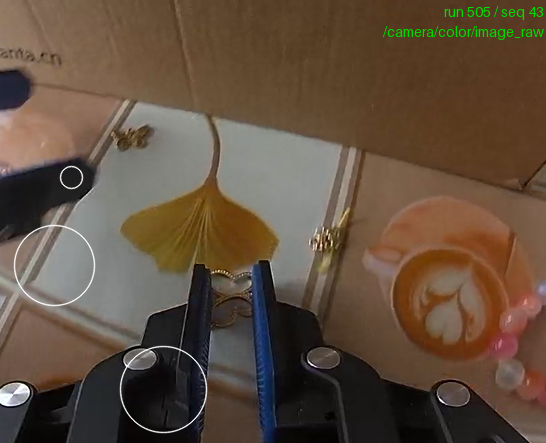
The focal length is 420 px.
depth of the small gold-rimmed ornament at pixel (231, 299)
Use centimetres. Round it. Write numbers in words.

thirteen centimetres

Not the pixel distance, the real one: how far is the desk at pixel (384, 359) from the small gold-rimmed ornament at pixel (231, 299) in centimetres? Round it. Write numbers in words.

five centimetres

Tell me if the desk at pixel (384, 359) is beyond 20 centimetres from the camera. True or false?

false

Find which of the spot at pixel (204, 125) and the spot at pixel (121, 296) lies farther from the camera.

the spot at pixel (204, 125)

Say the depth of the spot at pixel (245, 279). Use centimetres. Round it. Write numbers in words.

thirteen centimetres

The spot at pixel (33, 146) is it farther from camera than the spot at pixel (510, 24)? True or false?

true

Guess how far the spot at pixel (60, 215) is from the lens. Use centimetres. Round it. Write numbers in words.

fourteen centimetres

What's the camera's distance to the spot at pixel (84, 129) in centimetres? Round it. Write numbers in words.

sixteen centimetres

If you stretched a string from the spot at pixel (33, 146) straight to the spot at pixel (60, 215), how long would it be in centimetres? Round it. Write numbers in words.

four centimetres

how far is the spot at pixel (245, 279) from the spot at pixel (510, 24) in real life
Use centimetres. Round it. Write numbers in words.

eleven centimetres

